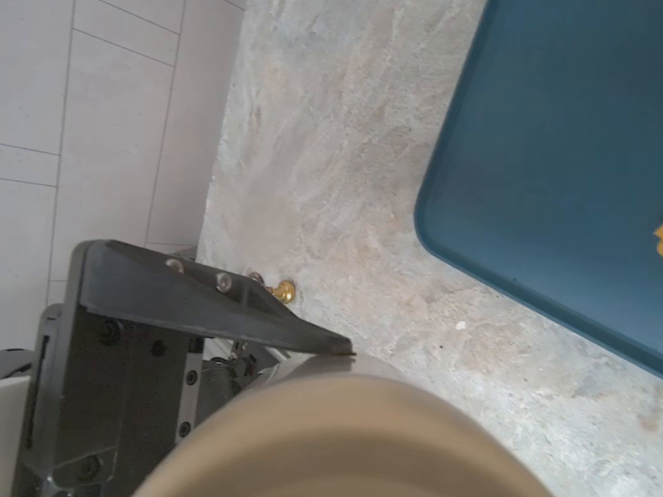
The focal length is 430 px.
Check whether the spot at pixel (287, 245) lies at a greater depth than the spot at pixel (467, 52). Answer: yep
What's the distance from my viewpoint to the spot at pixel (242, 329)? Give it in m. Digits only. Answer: 0.140
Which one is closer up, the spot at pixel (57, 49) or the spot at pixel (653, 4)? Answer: spot at pixel (653, 4)
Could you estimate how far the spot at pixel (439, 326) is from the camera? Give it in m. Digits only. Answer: 0.371
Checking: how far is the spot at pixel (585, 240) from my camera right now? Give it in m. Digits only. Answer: 0.293
